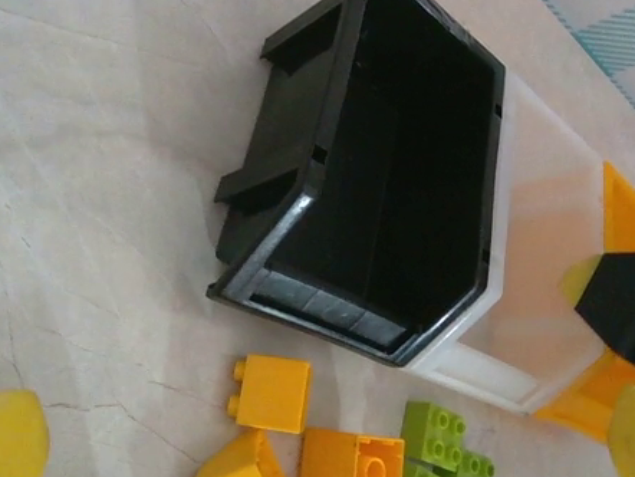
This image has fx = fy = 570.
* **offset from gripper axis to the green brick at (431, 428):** right by 62 millimetres / down by 183 millimetres
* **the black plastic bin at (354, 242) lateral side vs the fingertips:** right
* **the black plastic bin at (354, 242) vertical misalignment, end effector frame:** down by 93 millimetres
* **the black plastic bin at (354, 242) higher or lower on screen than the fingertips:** higher
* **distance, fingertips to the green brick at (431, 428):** 254 millimetres
